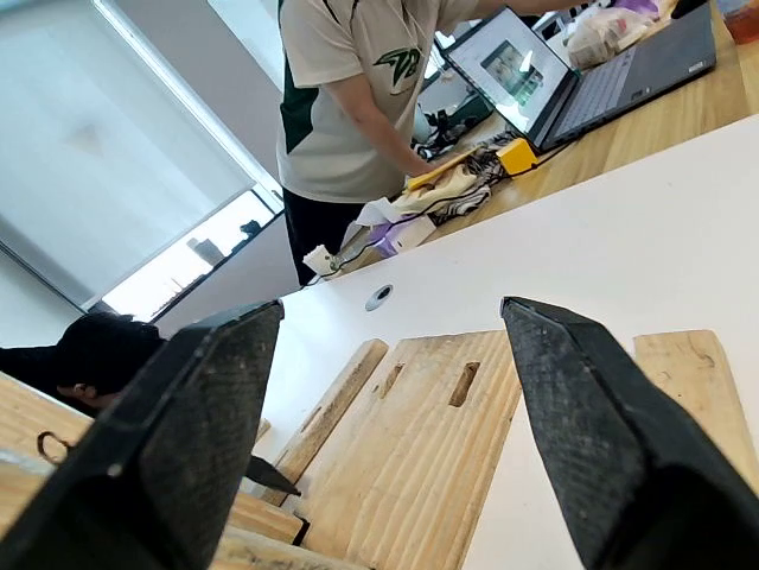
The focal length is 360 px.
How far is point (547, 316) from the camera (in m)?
0.077
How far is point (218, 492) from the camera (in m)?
0.068
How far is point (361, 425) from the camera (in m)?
0.291
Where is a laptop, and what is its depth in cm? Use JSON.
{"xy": [552, 103], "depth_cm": 70.6}
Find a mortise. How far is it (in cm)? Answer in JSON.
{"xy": [467, 377], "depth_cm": 25.1}
